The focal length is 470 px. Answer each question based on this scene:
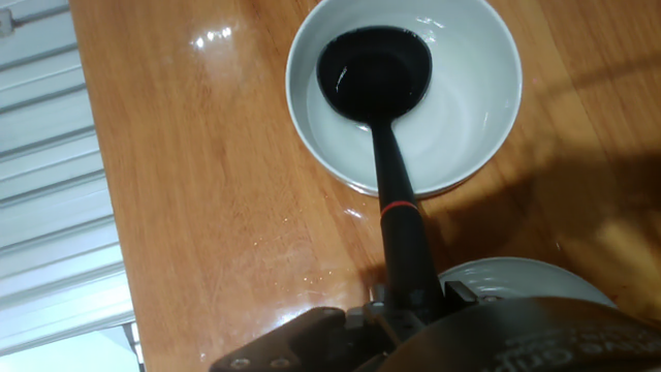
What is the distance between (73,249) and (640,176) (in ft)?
1.683

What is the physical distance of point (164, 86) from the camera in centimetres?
45.3

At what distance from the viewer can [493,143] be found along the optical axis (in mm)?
352

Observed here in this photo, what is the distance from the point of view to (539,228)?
16.16 inches

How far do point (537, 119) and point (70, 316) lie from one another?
454mm

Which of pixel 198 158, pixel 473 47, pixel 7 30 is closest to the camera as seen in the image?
pixel 473 47

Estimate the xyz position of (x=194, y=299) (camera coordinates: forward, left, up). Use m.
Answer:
(0.410, 0.125, -0.097)

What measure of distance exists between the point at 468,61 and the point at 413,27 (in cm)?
5.8

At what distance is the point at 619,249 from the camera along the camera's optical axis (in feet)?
1.326

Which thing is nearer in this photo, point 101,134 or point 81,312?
point 81,312

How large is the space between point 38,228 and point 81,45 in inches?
7.19

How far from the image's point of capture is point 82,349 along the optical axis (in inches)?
15.96

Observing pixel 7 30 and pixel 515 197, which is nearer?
pixel 515 197

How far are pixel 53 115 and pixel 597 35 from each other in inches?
20.75

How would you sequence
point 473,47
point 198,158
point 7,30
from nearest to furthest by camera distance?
point 473,47 → point 198,158 → point 7,30

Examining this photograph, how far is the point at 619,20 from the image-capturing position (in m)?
0.447

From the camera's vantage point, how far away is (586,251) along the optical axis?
40.5 centimetres

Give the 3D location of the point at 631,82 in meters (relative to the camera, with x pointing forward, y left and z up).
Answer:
(0.434, -0.273, 0.098)

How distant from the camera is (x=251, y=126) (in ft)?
1.446

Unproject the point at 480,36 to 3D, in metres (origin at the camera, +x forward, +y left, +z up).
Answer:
(0.381, -0.117, 0.123)

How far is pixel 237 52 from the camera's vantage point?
0.457 metres

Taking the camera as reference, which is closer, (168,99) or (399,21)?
(399,21)

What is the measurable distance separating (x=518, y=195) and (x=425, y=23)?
6.85 inches
